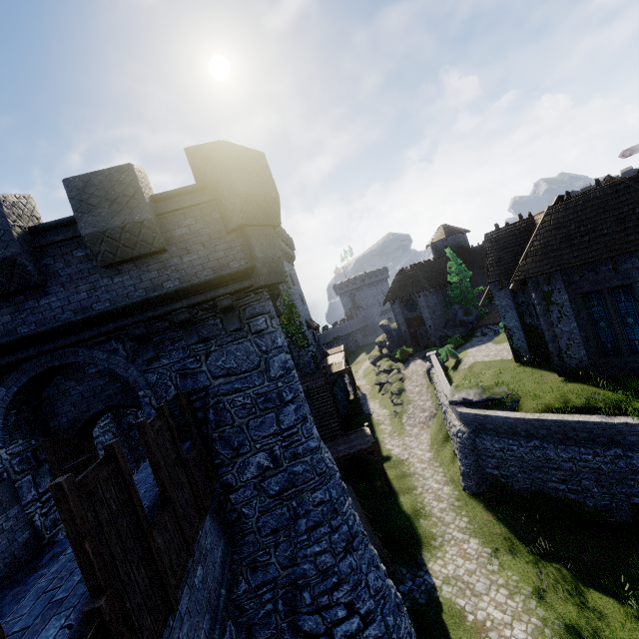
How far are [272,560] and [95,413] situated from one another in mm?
5694

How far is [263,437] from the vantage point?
7805mm

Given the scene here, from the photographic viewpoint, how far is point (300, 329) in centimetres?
3522

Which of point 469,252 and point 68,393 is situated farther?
point 469,252

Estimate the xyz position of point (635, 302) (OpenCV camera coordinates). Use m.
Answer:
(14.49, -0.80, 14.65)

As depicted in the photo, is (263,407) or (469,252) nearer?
(263,407)

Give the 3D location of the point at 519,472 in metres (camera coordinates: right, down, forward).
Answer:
(9.60, 7.35, 15.32)

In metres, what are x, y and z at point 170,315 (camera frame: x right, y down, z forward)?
(-3.50, -0.11, 7.49)

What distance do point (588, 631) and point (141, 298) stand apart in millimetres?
17038

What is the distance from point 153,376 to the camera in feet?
24.4

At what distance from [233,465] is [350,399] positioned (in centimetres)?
3440

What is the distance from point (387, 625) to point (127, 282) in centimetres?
1019

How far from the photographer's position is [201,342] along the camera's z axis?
762 cm

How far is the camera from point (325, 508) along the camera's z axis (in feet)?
26.0

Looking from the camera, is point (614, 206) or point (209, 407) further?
point (614, 206)

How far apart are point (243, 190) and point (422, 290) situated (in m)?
34.6

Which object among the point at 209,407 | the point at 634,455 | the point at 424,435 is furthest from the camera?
the point at 424,435

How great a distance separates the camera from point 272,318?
8.02m

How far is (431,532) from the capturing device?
1656cm

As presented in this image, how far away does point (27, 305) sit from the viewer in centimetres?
661

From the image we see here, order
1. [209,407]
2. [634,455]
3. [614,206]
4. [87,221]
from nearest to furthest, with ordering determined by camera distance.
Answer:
[87,221], [209,407], [634,455], [614,206]

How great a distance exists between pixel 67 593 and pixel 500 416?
17405 mm

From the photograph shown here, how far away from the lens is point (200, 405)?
7.58 m
